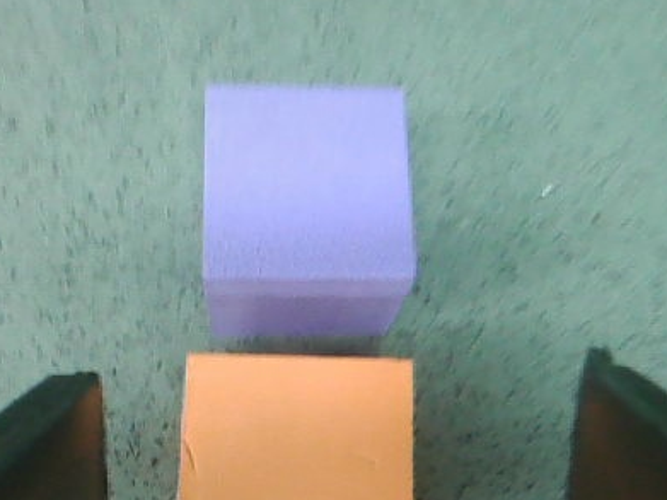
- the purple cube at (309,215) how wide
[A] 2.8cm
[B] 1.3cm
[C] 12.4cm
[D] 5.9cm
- D
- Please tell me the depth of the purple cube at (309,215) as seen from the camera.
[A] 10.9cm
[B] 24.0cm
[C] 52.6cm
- B
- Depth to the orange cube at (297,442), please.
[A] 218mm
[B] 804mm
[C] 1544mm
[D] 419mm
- A
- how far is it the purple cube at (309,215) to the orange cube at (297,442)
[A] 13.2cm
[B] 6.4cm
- B
